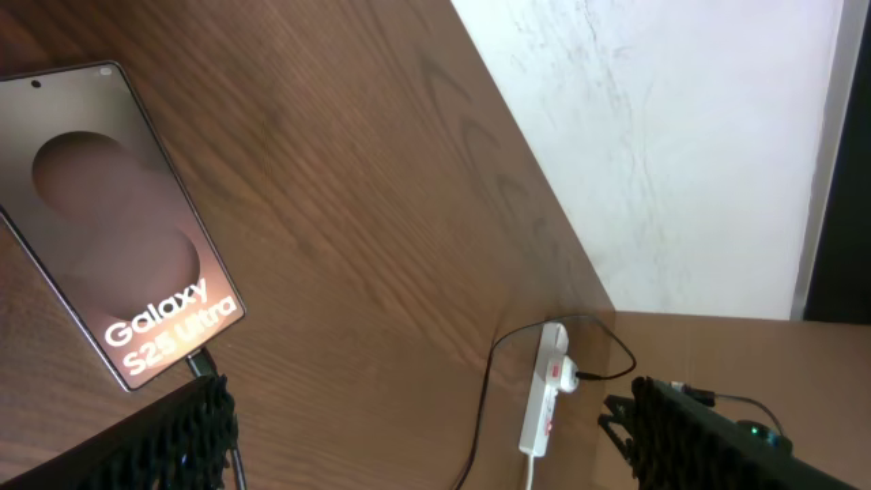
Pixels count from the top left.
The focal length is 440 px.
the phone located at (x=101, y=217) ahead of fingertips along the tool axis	13.7 centimetres
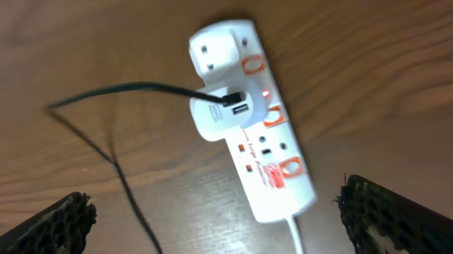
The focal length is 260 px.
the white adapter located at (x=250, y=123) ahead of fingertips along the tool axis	13.0 centimetres
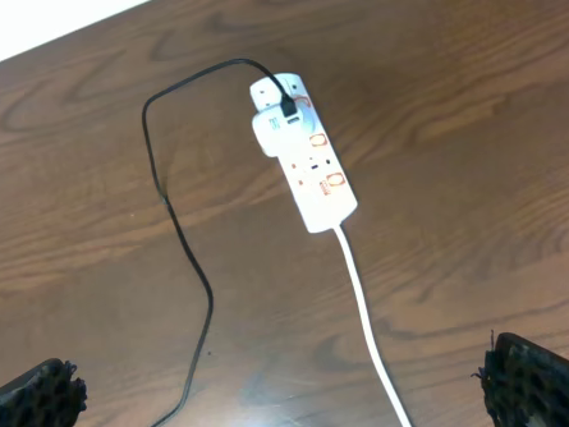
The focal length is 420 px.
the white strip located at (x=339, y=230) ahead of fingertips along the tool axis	37.4 centimetres
